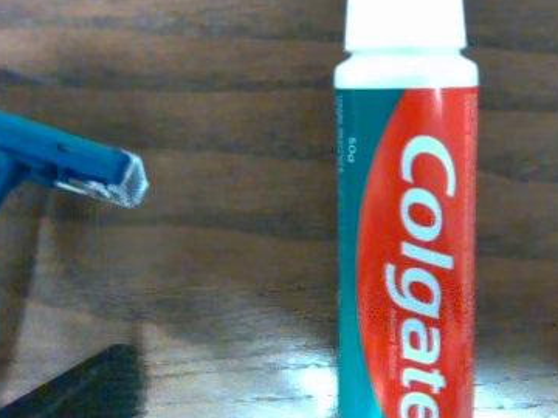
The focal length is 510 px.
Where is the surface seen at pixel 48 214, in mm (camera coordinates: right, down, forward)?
(-41, 1, 99)

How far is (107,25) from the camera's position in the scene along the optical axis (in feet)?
0.296

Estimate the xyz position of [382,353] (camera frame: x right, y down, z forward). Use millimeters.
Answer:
(15, 21, 74)

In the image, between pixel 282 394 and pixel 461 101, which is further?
pixel 282 394

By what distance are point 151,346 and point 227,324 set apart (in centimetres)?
1.5

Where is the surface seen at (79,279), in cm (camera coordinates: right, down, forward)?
(-3.6, 1.3, 10.1)

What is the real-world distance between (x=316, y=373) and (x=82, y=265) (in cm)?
4.8

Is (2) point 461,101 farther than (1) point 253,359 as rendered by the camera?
No

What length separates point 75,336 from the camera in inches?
4.07

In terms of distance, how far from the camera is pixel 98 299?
0.101 metres

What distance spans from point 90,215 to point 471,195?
6.8 centimetres

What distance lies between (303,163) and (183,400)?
5.2 cm

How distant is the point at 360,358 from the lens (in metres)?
0.076

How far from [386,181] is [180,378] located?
0.060 m

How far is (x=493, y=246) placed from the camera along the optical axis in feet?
0.287

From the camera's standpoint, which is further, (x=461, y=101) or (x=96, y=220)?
(x=96, y=220)

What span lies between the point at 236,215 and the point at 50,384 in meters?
0.038

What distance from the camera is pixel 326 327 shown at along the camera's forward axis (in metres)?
0.095

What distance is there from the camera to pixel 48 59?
9.3 centimetres

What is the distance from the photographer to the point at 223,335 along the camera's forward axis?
99mm

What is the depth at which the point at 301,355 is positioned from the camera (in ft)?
0.319
